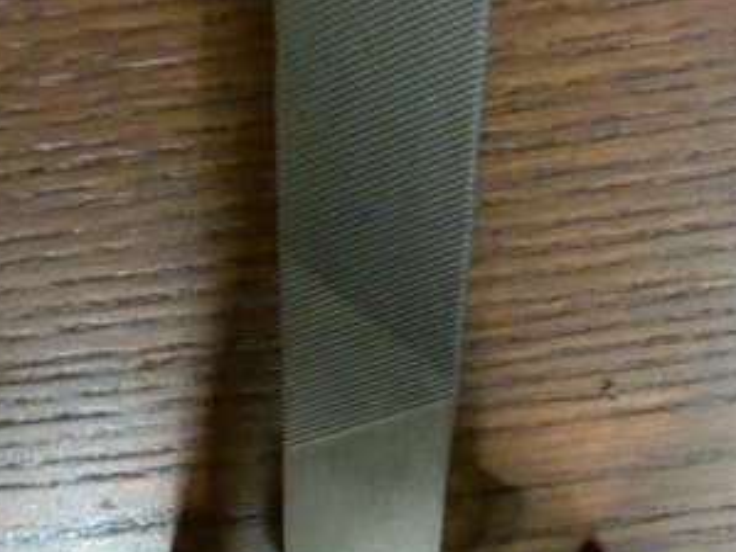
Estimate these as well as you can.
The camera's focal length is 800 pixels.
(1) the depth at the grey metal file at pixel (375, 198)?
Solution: 6.6cm
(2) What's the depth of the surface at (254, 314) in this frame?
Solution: 7.7cm
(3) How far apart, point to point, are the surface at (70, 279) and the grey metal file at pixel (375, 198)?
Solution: 3.1cm
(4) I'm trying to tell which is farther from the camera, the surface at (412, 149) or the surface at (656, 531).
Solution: The surface at (656, 531)
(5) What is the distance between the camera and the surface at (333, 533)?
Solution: 7.7cm
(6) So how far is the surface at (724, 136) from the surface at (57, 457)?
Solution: 7.3cm
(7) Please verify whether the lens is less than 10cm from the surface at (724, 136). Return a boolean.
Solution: True
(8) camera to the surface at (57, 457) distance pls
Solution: 8.5cm
